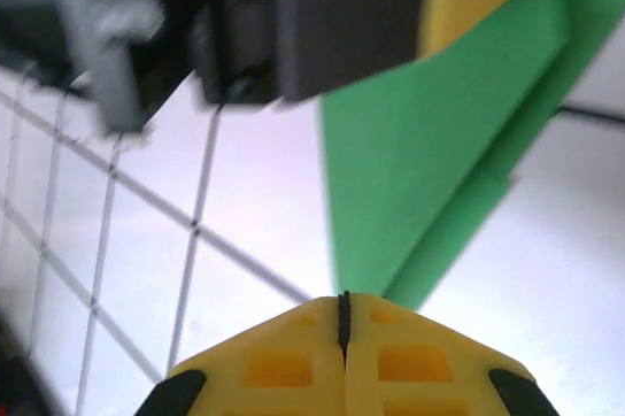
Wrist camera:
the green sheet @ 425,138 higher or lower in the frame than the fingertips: Higher.
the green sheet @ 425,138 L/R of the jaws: Right.
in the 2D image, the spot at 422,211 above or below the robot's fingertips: Above.
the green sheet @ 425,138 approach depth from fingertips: 0.074 m.
